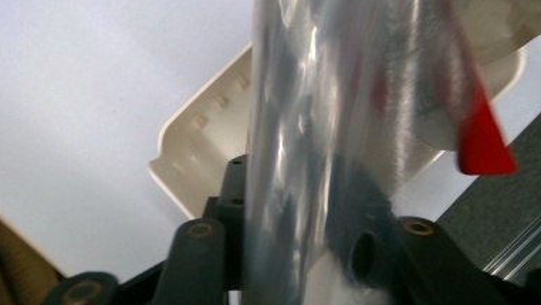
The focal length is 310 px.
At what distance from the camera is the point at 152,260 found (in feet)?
0.93

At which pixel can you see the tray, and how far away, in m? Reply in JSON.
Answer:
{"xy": [198, 136], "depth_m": 0.277}

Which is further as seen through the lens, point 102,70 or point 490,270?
point 490,270

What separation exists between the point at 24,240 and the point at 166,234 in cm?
13.2

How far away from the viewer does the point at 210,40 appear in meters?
0.28

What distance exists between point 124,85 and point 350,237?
267mm

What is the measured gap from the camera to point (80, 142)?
27.8cm

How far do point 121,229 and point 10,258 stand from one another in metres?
0.16

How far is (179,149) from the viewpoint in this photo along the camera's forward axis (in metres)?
0.26

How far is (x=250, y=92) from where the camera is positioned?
11.05 inches

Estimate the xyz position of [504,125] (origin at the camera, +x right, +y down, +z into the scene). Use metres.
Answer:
(0.224, -0.026, 0.298)

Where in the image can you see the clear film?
[318, 94]

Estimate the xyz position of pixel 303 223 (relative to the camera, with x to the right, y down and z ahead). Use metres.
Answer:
(0.008, 0.017, 0.075)

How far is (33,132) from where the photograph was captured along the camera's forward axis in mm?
275

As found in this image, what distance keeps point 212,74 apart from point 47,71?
0.15m

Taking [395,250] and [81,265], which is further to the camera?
[81,265]

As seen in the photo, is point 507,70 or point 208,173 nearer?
point 507,70

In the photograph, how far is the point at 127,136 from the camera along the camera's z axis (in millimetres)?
280

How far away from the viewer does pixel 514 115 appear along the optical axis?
0.30 metres
